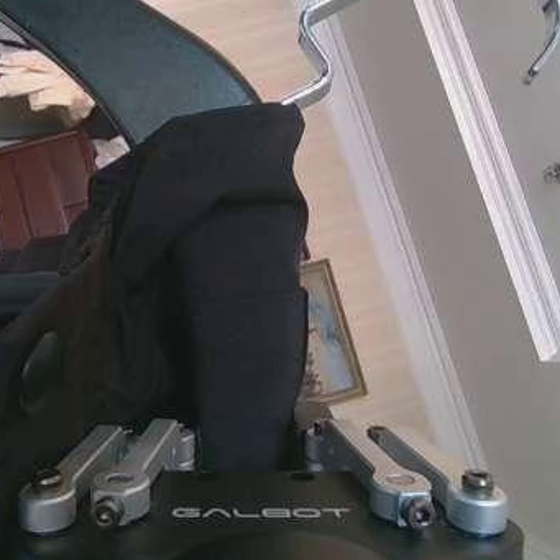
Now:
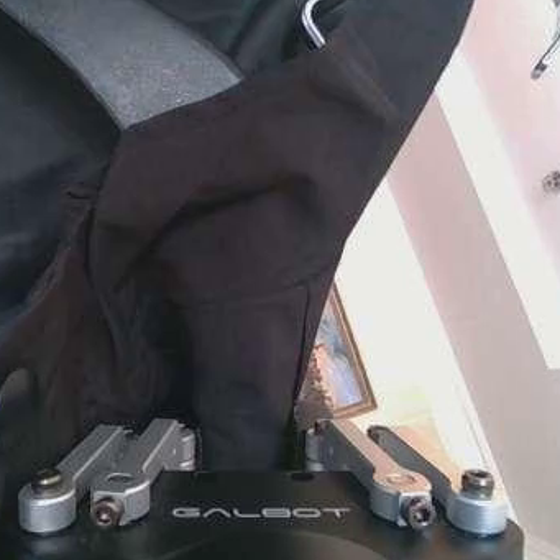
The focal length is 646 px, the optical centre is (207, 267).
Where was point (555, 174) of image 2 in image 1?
[557, 166]
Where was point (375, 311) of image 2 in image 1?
[369, 296]
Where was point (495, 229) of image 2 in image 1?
[492, 218]
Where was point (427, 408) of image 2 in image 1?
[417, 395]
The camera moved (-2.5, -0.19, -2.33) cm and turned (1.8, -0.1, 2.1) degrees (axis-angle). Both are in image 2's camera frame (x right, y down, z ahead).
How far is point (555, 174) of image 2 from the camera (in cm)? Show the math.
Same point in image 1: (557, 166)
Lens distortion: small
Corrected for the turn = (557, 166) rotated by (-1.8, 0.1, -2.1) degrees = (553, 174)
Parallax in x = 553 - 555 = -2 px, too small to triangulate
Estimated depth: about 253.1 cm
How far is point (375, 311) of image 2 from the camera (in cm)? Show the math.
Same point in image 1: (369, 296)
Lens distortion: small
Corrected for the turn = (369, 296) rotated by (-1.8, 0.1, -2.1) degrees = (372, 310)
Parallax in x = 372 - 375 = -3 px, too small to triangulate
Estimated depth: about 379.4 cm
